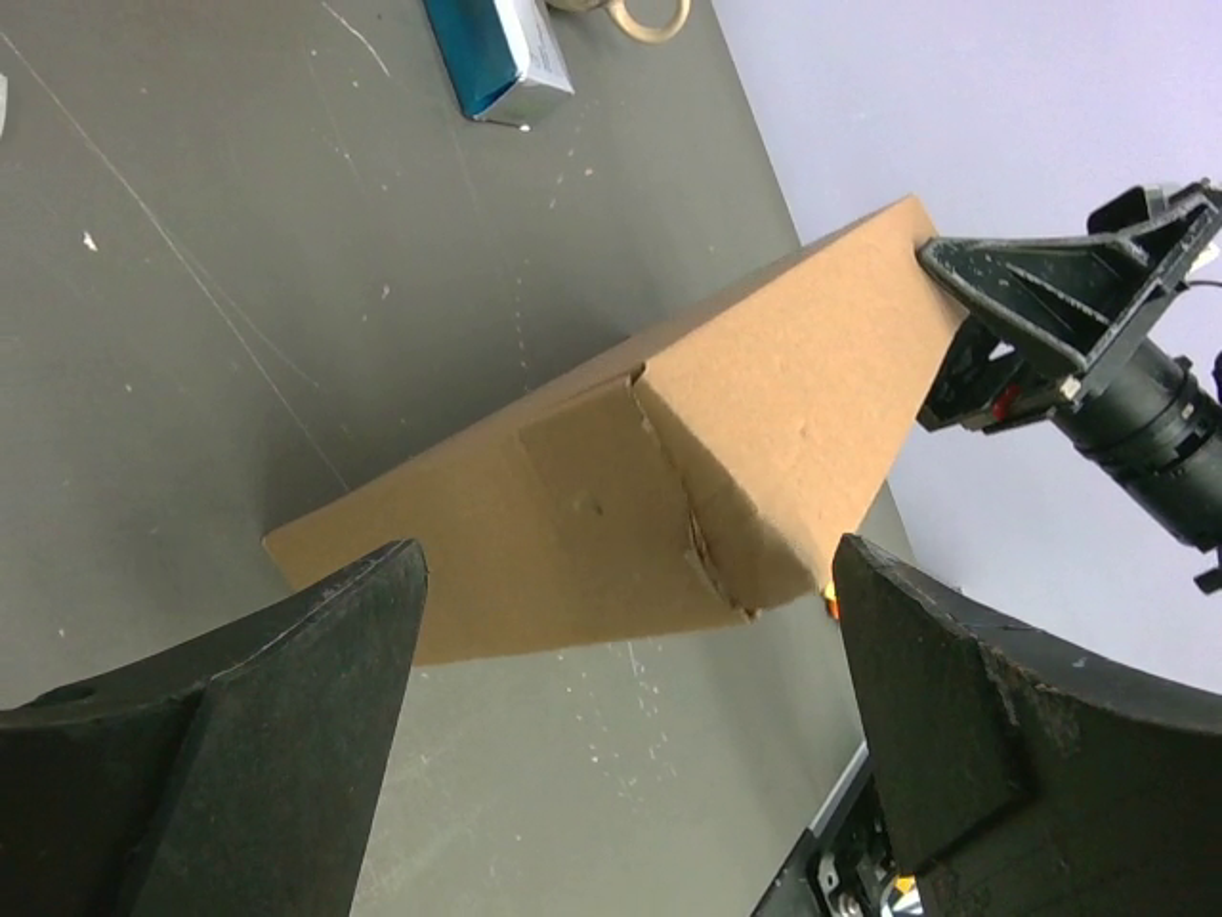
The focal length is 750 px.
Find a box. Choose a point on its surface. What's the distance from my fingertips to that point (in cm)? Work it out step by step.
Where the fingertips would meet: pixel (625, 556), depth ≈ 14.9 cm
Box: pixel (503, 56), depth ≈ 38.6 cm
Forward = object depth − fingertip depth = 38.6 − 14.9 = 23.7 cm
Right of the fingertips ≈ -6.2 cm
Down from the fingertips ≈ -22.9 cm
Straight-line distance = √(forward² + right² + down²) = √(23.7² + (-6.2)² + (-22.9)²) = 33.5 cm
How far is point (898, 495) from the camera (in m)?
0.769
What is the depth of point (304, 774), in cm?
9.6
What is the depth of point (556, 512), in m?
0.176
